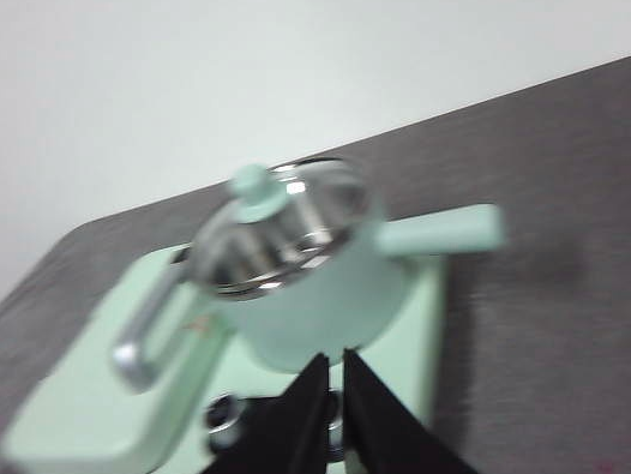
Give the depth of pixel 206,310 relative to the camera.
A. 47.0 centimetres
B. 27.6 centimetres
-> A.
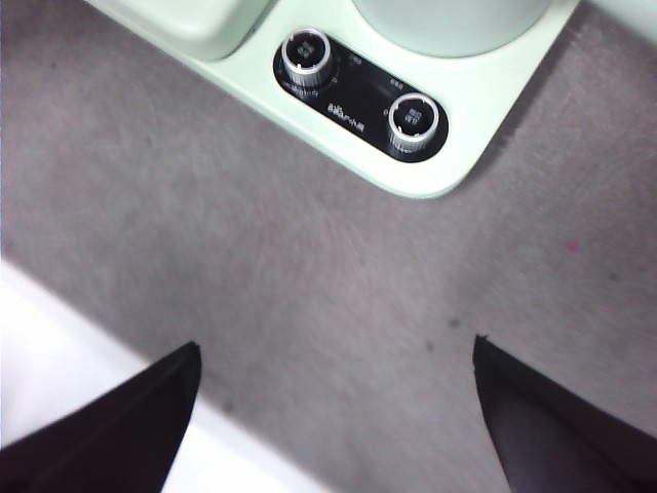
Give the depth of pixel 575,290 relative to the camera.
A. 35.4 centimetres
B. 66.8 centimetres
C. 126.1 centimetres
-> A.
